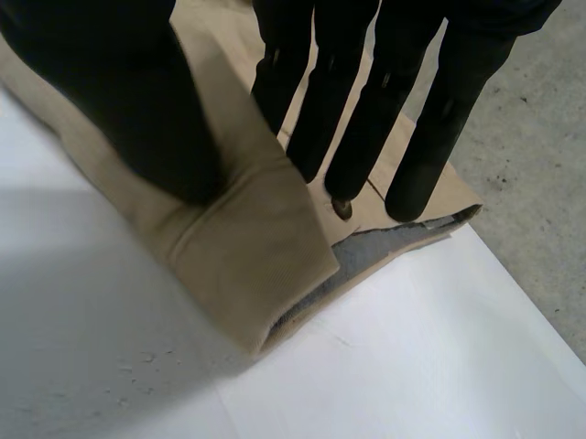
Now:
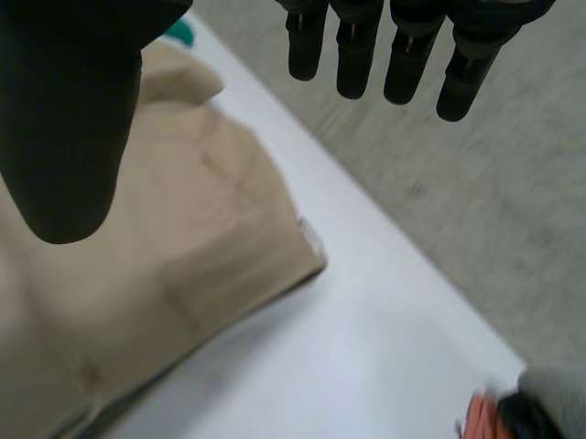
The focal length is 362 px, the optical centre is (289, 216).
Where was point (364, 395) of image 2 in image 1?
[462, 383]
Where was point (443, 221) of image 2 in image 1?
[531, 222]
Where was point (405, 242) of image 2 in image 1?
[479, 242]
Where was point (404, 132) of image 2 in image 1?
[492, 113]
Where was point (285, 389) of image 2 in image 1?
[359, 335]
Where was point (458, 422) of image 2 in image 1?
out of view
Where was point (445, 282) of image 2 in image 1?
[525, 296]
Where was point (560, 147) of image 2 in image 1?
out of view
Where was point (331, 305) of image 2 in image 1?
[412, 262]
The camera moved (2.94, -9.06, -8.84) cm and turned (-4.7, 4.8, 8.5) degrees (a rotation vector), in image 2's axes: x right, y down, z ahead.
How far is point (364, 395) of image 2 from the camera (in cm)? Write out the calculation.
Match in image 1: (462, 383)
Lens distortion: small
Without the rotation = (462, 383) rotated by (4.7, -4.8, -8.5) degrees = (441, 320)
Disparity in x = 441 - 364 = 77 px
Pixels from centre = 441 - 289 = 152 px
Depth = (focal length * move right - pixels from centre * move ahead) / disparity = (362 * 2.94 - 152 * (-8.84)) / 77 = (1064.28 - (-1343.68)) / 77 = 2407.96 / 77 = 31.3 cm
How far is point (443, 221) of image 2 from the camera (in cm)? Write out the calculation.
Match in image 1: (531, 222)
Lens distortion: small
Without the rotation = (531, 222) rotated by (4.7, -4.8, -8.5) degrees = (487, 161)
Disparity in y = 161 - 221 = -60 px
Pixels from centre = 161 - 216 = -55 px
Depth = (focal length * move down - pixels from centre * move ahead) / disparity = (362 * (-9.06) - (-55) * (-8.84)) / (-60) = (-3279.72 - 486.2) / (-60) = -3765.92 / (-60) = 62.8 cm
